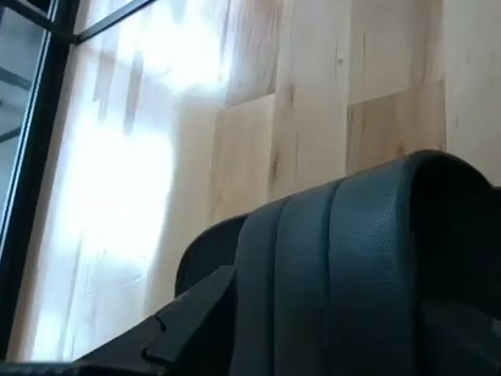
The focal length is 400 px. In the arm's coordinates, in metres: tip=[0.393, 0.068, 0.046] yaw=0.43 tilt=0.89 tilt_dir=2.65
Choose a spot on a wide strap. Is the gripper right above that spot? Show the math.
Wide strap: at (375, 276)
Going straight down, the gripper lands at: (316, 287)
Error right in the image ~ 0.021 m
Error up in the image ~ 0.000 m
Image right, in the arm's axes = (cos(yaw), sin(yaw)) = (cos(0.43), sin(0.43)) = (0.909, 0.417)
Image up, in the arm's axes = (-sin(yaw), cos(yaw)) = (-0.417, 0.909)
Move = error right * image right + error up * image up = 0.021 * (0.909, 0.417) + 0.000 * (-0.417, 0.909) = (0.019, 0.009) m
New position = tip + move = (0.393, 0.068) + (0.019, 0.009) = (0.412, 0.077) m
Length of the move = sqrt(0.019**2 + 0.009**2) = 0.021 m
Lined up (within 0.02 m)? 0.021 >= 0.02, so no
